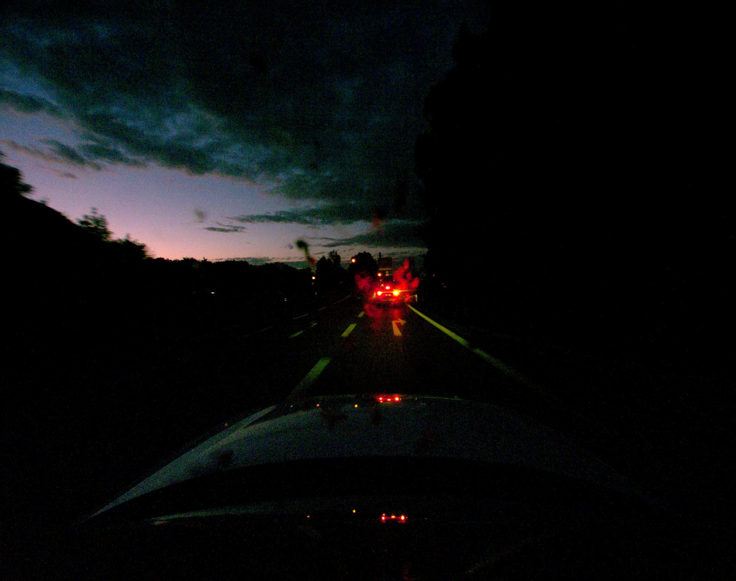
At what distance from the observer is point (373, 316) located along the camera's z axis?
1506cm

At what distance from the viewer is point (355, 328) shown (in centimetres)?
1080

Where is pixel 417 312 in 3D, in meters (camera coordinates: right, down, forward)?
(2.71, 1.46, 16.95)

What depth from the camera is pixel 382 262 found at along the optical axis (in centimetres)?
4988

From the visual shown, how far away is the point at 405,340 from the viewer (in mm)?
8225

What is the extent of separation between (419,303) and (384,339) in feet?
55.9

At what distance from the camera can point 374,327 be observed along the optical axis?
10940mm

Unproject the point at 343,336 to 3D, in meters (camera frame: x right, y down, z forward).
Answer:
(-0.96, 1.54, 9.00)

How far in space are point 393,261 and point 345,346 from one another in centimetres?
4302

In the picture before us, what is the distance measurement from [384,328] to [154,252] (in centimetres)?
3818

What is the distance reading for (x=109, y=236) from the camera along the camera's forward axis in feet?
98.1

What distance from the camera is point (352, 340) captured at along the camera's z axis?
27.2 ft

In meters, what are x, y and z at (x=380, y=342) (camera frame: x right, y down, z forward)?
(0.22, 1.53, 7.99)

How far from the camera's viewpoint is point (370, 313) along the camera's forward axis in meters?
16.5

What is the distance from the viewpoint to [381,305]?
23638 millimetres
